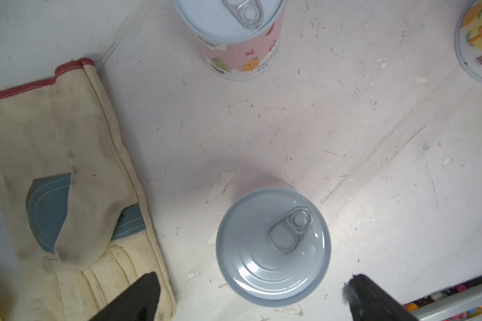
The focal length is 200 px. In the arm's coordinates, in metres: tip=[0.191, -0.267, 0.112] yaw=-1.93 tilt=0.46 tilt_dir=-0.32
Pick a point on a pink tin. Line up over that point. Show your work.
Pink tin: pixel (273, 244)
Spot straight below the gripper: (257, 254)
Error right in the image ≈ 0.010 m
Error up in the image ≈ 0.007 m
Image right, in the arm's axes = (cos(yaw), sin(yaw)) = (cos(-1.93), sin(-1.93)) = (-0.352, -0.936)
Image up, in the arm's axes = (-sin(yaw), cos(yaw)) = (0.936, -0.352)
Move = error right × image right + error up × image up = 0.010 × (-0.352, -0.936) + 0.007 × (0.936, -0.352) = (0.003, -0.012) m
Goal = tip + move = (0.191, -0.267) + (0.003, -0.012) = (0.194, -0.279) m
Length of the move = √(0.003² + (-0.012)²) = 0.012 m
Already lined up (within 0.02 m)? 0.012 < 0.02, so yes
